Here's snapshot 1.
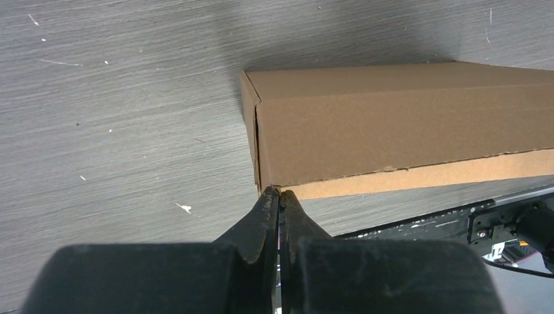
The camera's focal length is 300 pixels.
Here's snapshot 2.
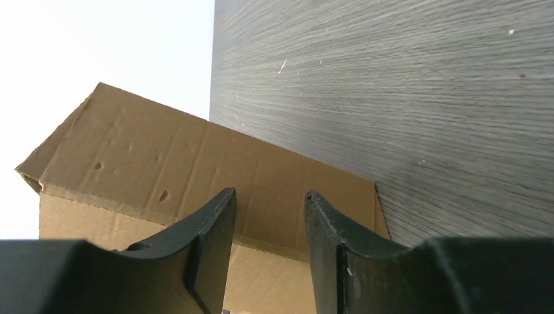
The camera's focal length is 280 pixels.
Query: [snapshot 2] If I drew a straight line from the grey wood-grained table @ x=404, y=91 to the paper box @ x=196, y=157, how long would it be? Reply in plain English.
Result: About 13.0 cm apart.
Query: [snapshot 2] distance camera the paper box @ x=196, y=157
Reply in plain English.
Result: I'd say 15.8 cm.
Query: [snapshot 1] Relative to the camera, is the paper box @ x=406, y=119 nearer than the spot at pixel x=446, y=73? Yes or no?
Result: Yes.
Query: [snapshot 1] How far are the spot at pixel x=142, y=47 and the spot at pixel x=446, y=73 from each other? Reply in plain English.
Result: 29.3 cm or so.
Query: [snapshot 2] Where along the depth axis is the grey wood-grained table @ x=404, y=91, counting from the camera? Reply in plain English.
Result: Roughly 17.1 cm.
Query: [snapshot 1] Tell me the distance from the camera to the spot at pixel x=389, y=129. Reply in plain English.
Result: It's 17.2 cm away.
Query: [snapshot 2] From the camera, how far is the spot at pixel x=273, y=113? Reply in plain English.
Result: It's about 35.1 cm away.
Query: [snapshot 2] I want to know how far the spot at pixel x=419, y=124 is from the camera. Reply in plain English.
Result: Maybe 16.2 cm.
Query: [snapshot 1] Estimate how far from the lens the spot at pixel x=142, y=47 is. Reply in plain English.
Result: Roughly 30.6 cm from the viewpoint.
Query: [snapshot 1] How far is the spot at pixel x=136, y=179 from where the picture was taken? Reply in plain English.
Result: The spot at pixel x=136, y=179 sits about 36.4 cm away.
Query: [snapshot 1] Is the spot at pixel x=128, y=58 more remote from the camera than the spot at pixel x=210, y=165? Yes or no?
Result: No.
